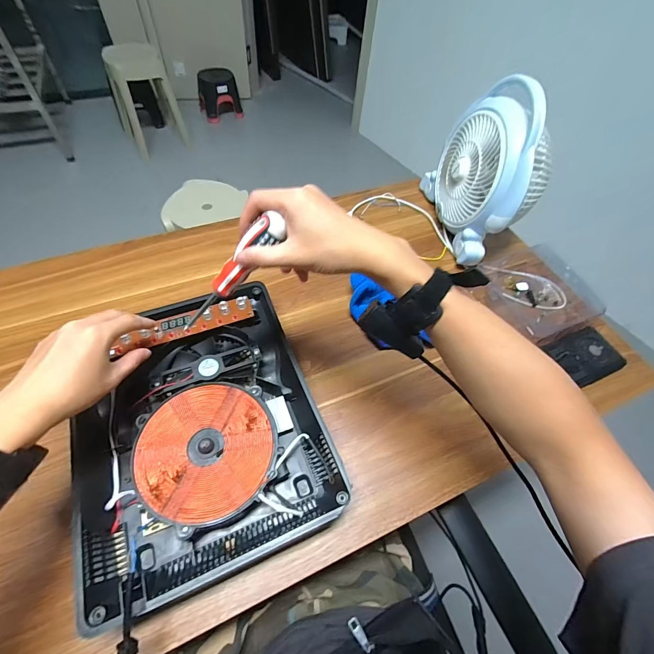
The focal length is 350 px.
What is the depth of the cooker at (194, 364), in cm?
42.9
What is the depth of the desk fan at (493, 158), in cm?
62.7
